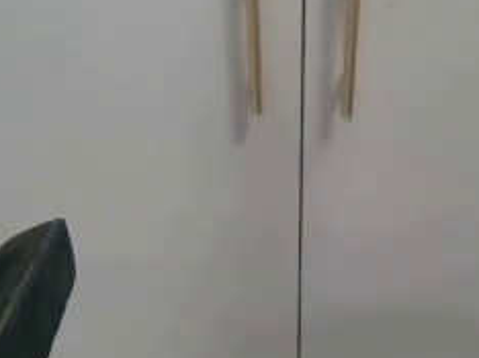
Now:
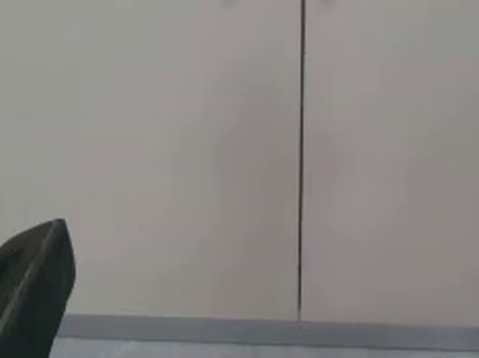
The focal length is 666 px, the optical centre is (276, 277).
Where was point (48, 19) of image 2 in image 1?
[80, 154]
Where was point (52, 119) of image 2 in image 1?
[81, 229]
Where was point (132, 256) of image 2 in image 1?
[149, 336]
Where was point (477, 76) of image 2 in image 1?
[452, 199]
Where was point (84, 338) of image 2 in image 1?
out of view
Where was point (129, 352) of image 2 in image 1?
out of view
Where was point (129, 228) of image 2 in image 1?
[147, 314]
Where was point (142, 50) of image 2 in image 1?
[161, 177]
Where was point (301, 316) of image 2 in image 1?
out of view
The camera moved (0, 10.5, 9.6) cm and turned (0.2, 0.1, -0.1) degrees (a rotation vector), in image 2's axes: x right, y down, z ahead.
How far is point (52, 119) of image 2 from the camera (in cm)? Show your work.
Same point in image 1: (81, 229)
Lens distortion: small
Corrected for the turn = (81, 229) rotated by (-0.2, -0.1, 0.1) degrees = (80, 231)
Disparity in y = 231 - 119 = 112 px
Pixels from centre = 231 - 277 = -46 px
Depth = (focal length * move down - pixels from centre * move ahead) / disparity = (666 * 10.5 - (-46) * 9.6) / 112 = (6993 - (-441.6)) / 112 = 7434.6 / 112 = 66.4 cm
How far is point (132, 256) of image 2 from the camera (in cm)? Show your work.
Same point in image 1: (149, 336)
Lens distortion: small
Corrected for the turn = (149, 336) rotated by (-0.2, -0.1, 0.1) degrees = (148, 338)
Disparity in y = 338 - 256 = 82 px
Pixels from centre = 338 - 277 = 61 px
Depth = (focal length * move down - pixels from centre * move ahead) / disparity = (666 * 10.5 - 61 * 9.6) / 82 = (6993 - 585.6) / 82 = 6407.4 / 82 = 78.1 cm
